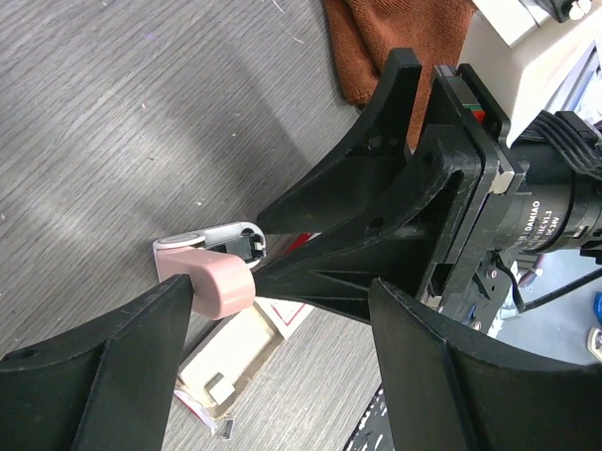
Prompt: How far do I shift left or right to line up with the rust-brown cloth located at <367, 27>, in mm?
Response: right by 52 mm

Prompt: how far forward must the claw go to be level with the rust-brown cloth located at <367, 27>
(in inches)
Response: about 6.7 in

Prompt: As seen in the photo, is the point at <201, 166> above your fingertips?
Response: yes

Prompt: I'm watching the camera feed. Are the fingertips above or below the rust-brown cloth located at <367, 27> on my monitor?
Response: below

